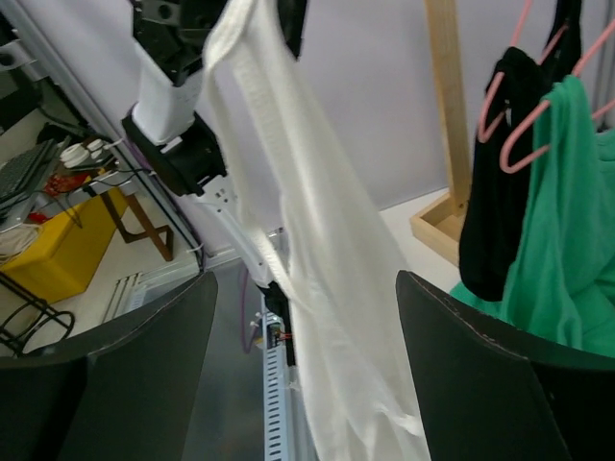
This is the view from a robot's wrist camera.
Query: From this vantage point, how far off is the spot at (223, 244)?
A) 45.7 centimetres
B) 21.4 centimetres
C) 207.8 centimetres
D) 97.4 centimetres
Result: D
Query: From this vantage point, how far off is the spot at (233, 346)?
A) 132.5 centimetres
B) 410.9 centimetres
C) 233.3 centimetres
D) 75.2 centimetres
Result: D
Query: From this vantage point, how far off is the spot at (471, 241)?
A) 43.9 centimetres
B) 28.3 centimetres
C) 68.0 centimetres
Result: A
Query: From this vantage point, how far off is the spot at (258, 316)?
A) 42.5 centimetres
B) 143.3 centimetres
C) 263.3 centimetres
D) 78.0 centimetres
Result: D
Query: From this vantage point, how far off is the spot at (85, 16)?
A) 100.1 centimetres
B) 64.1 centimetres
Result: B
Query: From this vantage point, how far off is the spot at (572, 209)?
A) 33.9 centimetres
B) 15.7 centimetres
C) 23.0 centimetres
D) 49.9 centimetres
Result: A
